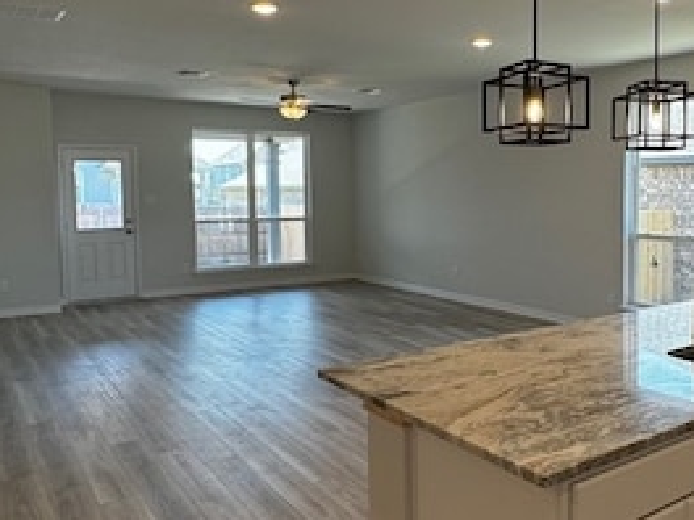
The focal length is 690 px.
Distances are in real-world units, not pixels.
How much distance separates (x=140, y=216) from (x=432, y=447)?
8.14 meters

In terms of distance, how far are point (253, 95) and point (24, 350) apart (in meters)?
3.74

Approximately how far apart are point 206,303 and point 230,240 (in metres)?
1.31

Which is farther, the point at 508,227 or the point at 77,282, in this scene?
the point at 77,282

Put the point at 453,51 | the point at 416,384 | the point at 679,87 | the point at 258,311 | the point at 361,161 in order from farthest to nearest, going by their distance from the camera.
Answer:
the point at 361,161
the point at 258,311
the point at 453,51
the point at 679,87
the point at 416,384

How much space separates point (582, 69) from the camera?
6456 millimetres

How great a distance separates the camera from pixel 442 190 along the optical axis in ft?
28.8

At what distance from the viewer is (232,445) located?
14.0 ft

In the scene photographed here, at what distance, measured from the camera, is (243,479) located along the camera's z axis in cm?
379

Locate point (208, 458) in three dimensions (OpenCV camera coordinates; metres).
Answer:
(-0.70, 1.09, 4.10)

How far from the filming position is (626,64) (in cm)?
600

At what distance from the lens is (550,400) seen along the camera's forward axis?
6.31 ft

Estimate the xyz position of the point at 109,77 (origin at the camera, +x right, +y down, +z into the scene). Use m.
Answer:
(-2.33, -1.91, 7.63)

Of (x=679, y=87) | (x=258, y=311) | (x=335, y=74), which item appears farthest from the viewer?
(x=258, y=311)

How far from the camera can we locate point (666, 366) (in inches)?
87.2

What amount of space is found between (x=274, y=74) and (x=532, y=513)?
6.08m

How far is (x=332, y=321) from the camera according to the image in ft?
25.3

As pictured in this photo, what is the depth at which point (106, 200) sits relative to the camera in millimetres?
9391

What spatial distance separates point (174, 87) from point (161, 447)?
16.5 ft

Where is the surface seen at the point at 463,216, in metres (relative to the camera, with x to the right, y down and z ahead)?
(1.54, -0.56, 8.45)

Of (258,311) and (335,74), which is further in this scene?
(258,311)

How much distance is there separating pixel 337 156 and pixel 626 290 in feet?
18.2
